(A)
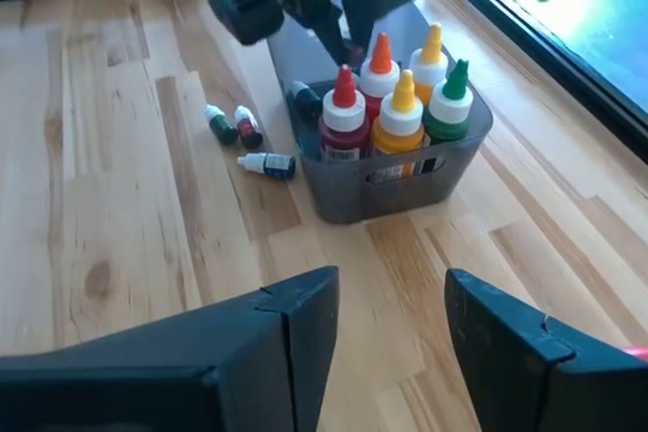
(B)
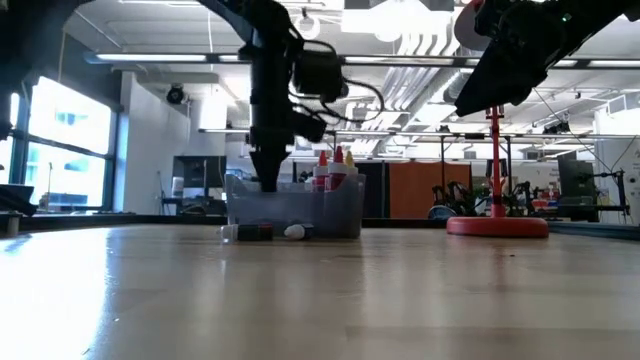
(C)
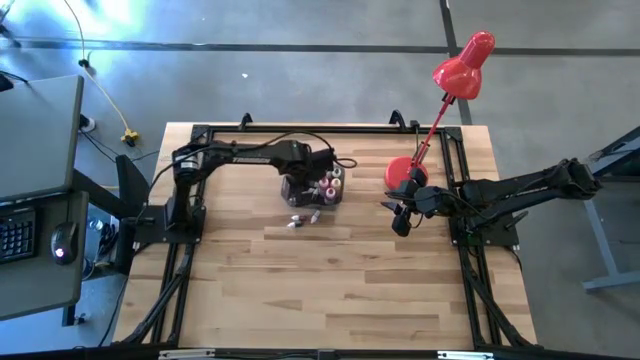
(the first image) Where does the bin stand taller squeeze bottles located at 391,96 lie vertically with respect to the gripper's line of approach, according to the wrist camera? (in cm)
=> Up: 4.1 centimetres
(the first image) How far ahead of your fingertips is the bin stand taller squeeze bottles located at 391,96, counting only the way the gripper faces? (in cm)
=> 14.7 centimetres
